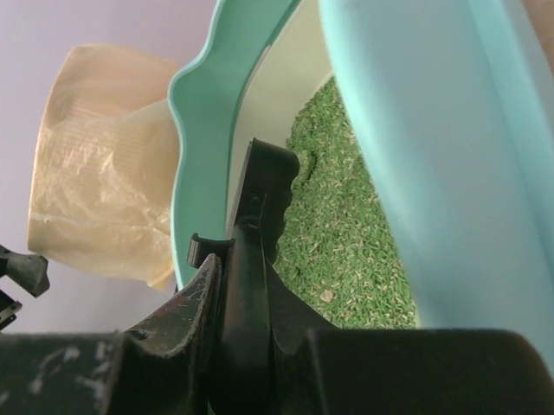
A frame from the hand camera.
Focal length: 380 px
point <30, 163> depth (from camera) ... 28.9 inches.
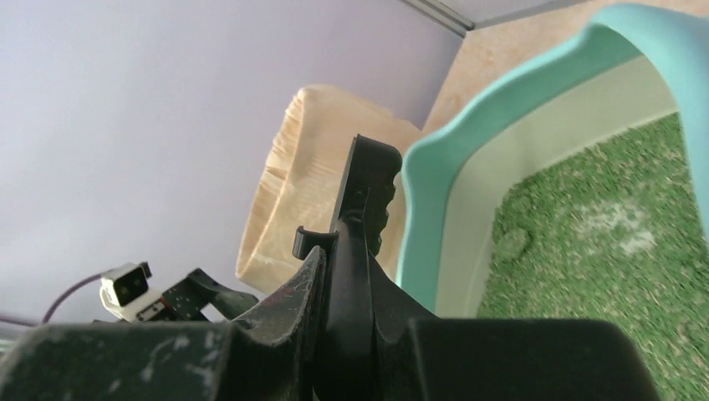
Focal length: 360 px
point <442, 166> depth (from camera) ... 17.5 inches.
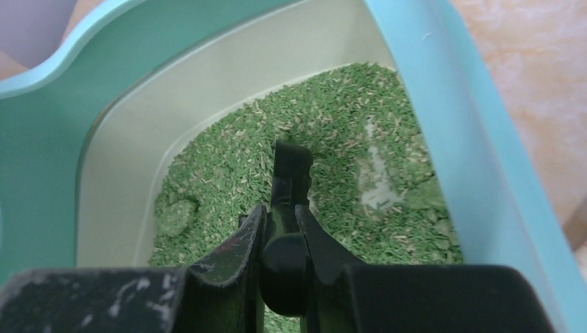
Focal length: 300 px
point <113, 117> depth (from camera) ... 10.8 inches.
